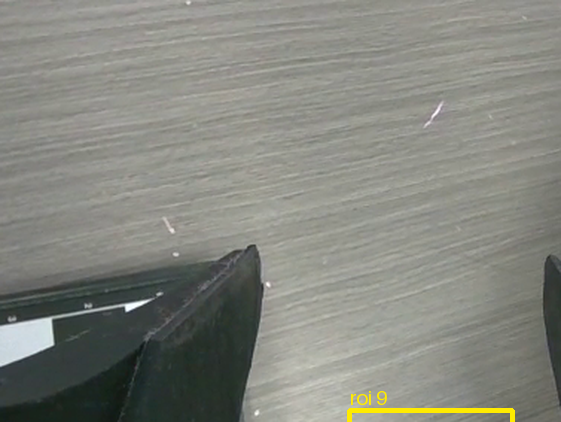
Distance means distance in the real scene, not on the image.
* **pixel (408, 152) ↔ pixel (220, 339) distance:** 32.1 centimetres.
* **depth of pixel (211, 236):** 39.8 centimetres.
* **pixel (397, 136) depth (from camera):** 42.4 centimetres.
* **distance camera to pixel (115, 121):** 40.6 centimetres.
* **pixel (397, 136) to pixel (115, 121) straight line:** 17.5 centimetres.
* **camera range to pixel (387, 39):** 43.8 centimetres.
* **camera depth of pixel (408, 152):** 42.3 centimetres.
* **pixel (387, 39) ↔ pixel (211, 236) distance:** 18.0 centimetres.
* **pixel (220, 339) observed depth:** 12.3 centimetres.
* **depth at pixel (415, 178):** 42.0 centimetres.
